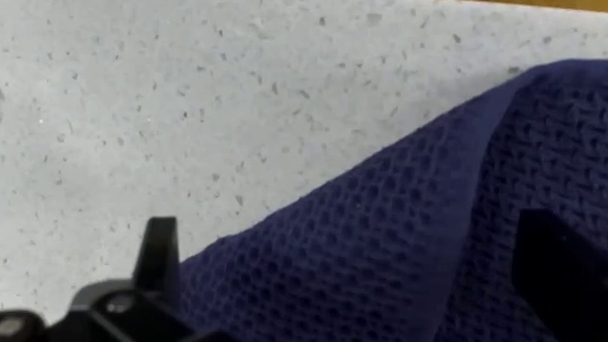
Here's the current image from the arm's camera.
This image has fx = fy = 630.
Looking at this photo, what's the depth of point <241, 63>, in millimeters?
~213 mm
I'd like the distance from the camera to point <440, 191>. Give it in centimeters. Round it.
~16 cm
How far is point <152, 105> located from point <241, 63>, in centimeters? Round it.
~4 cm
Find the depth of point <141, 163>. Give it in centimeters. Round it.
~23 cm
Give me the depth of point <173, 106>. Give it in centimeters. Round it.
~23 cm
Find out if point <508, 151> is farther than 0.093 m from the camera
Yes
